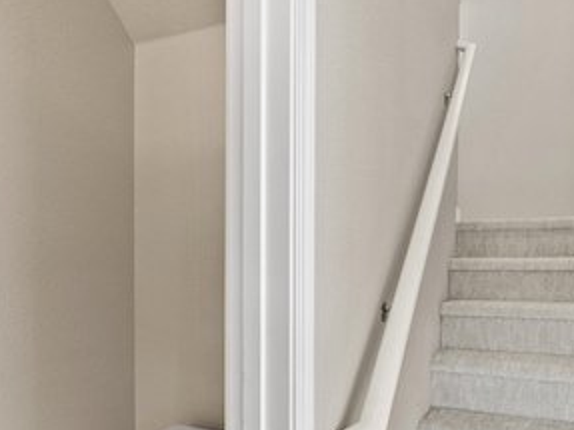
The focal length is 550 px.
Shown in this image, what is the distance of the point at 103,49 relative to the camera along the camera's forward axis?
6.54 ft

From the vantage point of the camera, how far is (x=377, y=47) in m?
1.29

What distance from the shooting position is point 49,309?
5.53 feet

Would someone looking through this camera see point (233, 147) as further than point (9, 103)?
No

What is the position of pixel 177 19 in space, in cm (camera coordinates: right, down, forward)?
(-40, -68, 204)

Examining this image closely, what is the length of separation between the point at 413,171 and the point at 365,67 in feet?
1.65

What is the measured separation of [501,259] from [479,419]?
0.81m

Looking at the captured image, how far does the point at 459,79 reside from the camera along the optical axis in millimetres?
2084

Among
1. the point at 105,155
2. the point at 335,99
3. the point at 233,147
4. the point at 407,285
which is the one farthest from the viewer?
the point at 105,155

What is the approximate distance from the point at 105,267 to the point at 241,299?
1.23 meters

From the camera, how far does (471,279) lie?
2.15 meters

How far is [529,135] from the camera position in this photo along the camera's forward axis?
11.3 ft

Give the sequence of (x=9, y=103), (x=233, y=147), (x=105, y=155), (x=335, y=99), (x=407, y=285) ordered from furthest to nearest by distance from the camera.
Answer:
1. (x=105, y=155)
2. (x=9, y=103)
3. (x=407, y=285)
4. (x=335, y=99)
5. (x=233, y=147)

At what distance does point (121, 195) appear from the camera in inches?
79.7

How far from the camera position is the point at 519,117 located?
3.47 metres

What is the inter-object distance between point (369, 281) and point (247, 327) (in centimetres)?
44

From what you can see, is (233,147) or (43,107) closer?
(233,147)

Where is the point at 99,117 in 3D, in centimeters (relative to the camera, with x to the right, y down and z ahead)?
(-66, -33, 195)

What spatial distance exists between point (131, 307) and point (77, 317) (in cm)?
27

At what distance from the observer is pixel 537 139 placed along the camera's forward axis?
3409 mm

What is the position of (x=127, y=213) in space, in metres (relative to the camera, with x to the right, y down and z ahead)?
(-0.60, 0.00, 2.04)

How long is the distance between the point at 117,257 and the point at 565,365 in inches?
60.0

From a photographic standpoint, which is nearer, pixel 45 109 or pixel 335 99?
pixel 335 99
